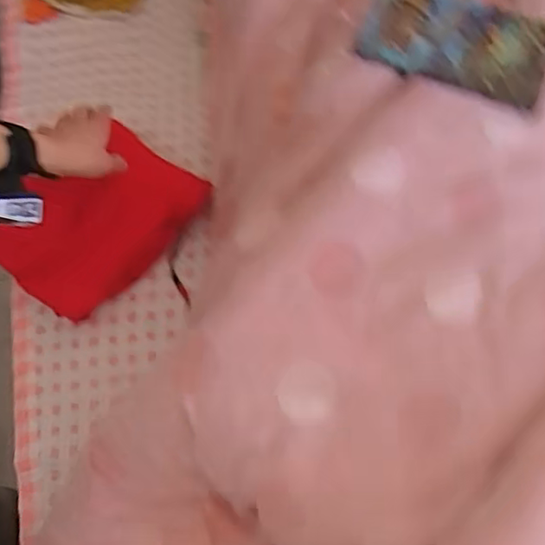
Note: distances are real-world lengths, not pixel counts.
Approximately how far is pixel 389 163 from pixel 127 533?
435 mm

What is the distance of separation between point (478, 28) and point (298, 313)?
39.2cm

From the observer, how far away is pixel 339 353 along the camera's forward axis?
48.6 cm

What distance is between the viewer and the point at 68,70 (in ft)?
2.904

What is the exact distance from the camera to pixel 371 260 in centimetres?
51.5

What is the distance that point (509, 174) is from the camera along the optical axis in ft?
1.788

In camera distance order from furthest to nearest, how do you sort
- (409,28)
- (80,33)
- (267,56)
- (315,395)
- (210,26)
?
(80,33), (210,26), (267,56), (409,28), (315,395)

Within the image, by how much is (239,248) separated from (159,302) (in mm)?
208

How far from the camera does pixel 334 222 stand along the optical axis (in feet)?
1.750

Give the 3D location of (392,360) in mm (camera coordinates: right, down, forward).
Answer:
(100, 73, 479)

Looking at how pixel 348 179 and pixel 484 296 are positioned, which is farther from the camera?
pixel 348 179

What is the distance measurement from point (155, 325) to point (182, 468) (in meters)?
0.253

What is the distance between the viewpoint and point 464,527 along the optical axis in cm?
40.9

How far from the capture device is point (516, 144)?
22.24 inches

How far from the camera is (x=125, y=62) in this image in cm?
90.0

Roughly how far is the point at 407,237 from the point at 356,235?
0.046 m

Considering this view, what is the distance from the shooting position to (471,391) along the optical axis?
1.484 feet

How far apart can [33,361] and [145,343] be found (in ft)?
0.477

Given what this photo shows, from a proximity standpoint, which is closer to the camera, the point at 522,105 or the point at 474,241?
the point at 474,241

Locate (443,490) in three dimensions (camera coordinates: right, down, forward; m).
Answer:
(0.129, 0.164, 0.428)

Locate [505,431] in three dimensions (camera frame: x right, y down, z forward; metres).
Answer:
(0.177, 0.120, 0.430)

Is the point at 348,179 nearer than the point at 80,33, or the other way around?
the point at 348,179

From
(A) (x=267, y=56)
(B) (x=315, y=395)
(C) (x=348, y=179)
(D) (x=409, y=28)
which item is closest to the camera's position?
(B) (x=315, y=395)
